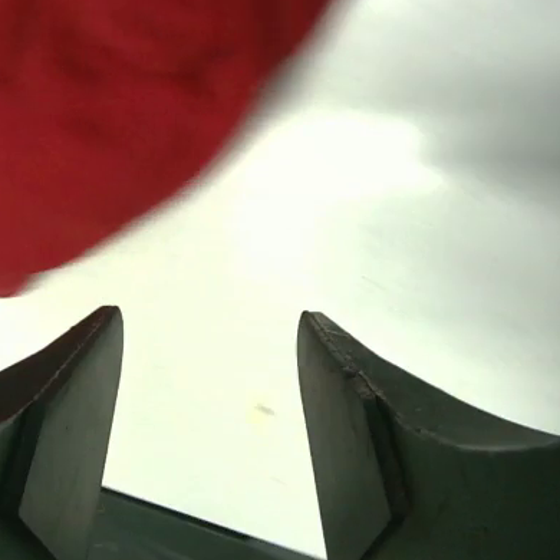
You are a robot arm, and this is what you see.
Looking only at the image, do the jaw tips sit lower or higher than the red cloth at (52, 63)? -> lower
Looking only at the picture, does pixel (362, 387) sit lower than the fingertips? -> yes
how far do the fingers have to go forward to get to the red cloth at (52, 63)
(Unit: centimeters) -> 12.6
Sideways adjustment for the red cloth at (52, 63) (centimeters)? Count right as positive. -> -6.6
